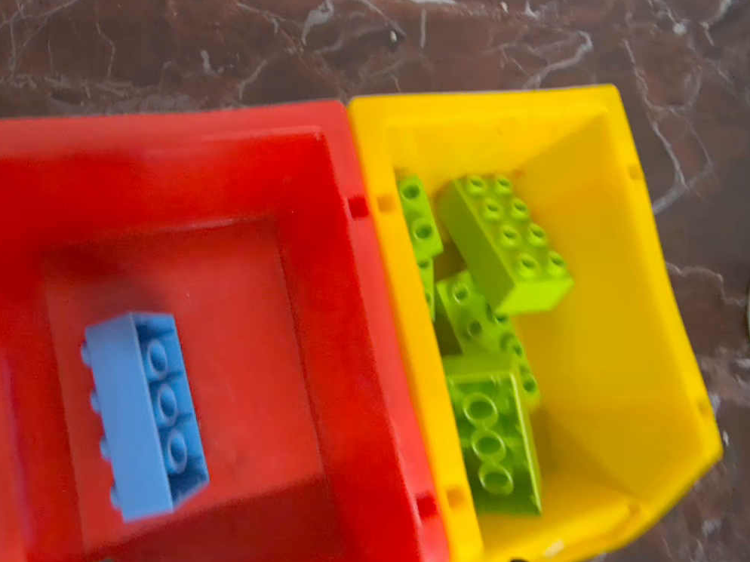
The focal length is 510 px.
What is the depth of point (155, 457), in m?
0.172
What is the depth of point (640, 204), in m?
0.200
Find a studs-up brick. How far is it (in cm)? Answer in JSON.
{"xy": [524, 275], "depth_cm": 21.3}
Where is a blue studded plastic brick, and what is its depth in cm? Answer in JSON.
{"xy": [152, 445], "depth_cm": 17.3}
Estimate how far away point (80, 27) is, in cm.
22.4
